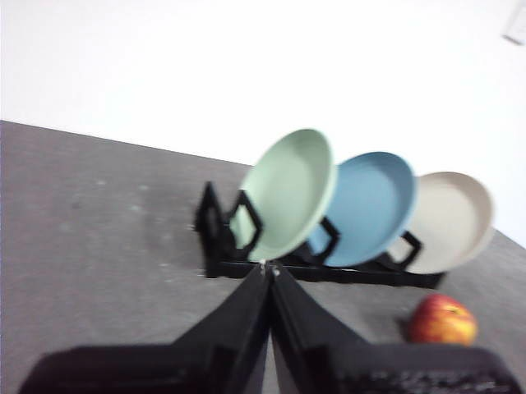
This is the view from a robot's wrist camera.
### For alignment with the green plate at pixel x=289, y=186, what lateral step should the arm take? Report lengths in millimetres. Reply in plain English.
The lateral offset of the green plate at pixel x=289, y=186 from the gripper fingertips is 29 mm to the right.

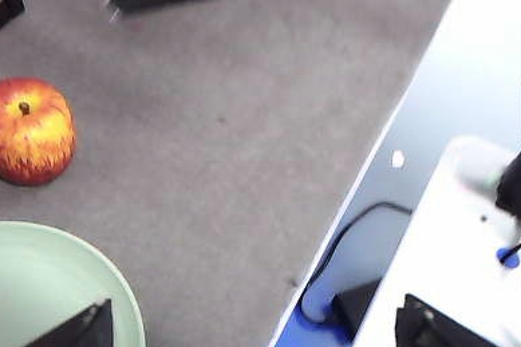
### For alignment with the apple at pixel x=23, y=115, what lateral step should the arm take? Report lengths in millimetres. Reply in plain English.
The lateral offset of the apple at pixel x=23, y=115 from the gripper fingertips is 167 mm to the left.

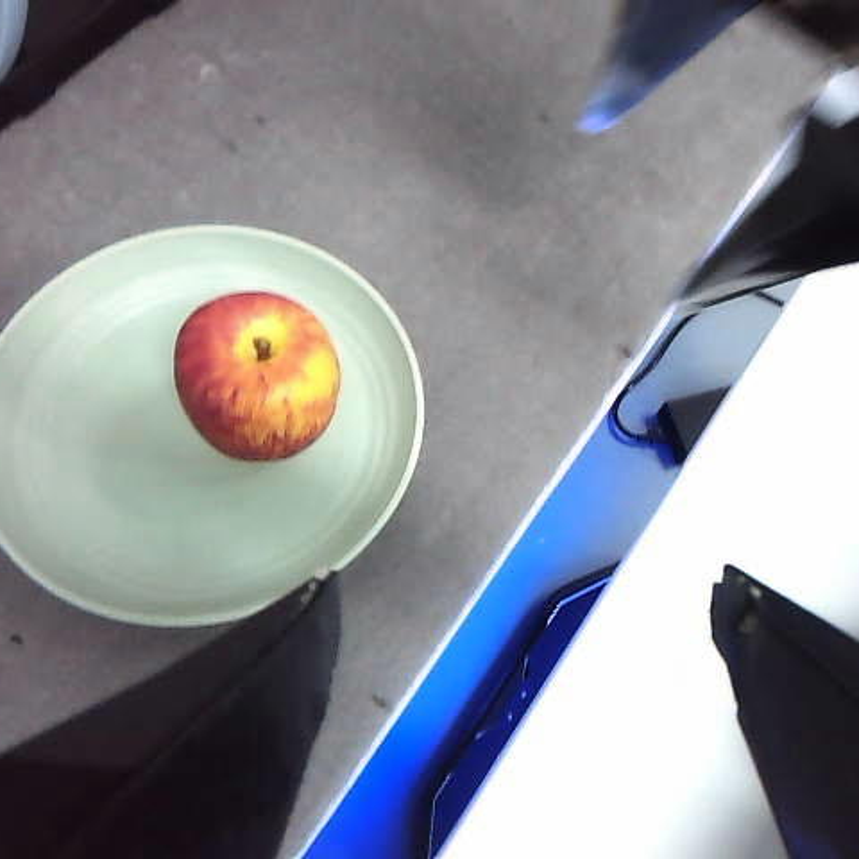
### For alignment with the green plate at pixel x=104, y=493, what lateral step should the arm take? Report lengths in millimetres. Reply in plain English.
The lateral offset of the green plate at pixel x=104, y=493 from the gripper fingertips is 197 mm to the left.

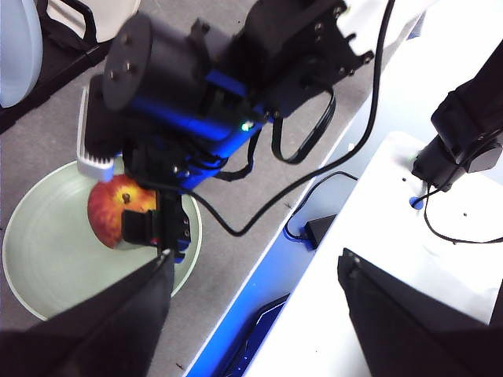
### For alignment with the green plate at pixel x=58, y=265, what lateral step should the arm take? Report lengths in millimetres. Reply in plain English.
The lateral offset of the green plate at pixel x=58, y=265 from the gripper fingertips is 213 mm to the left.

